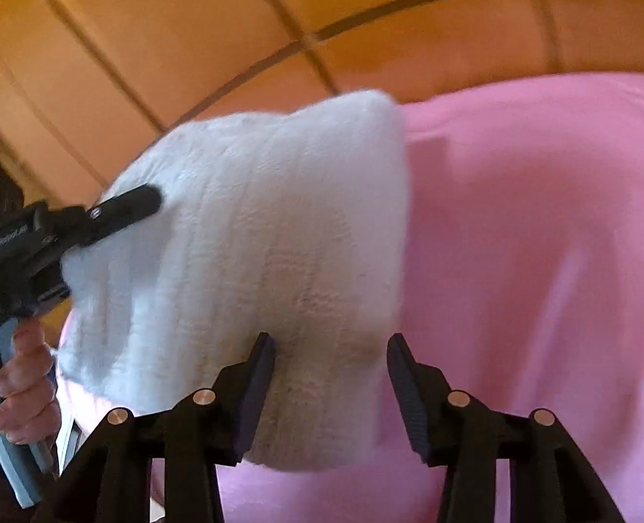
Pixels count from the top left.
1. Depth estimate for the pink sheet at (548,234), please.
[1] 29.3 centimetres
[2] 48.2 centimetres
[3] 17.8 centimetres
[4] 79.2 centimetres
[3]
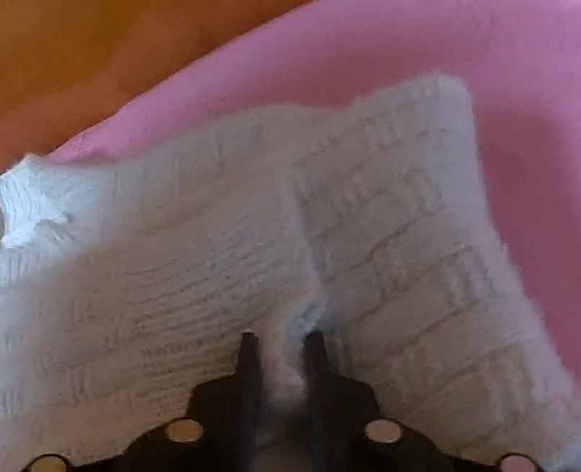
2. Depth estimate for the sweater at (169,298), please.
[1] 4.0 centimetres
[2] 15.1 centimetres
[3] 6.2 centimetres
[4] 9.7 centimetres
[2]
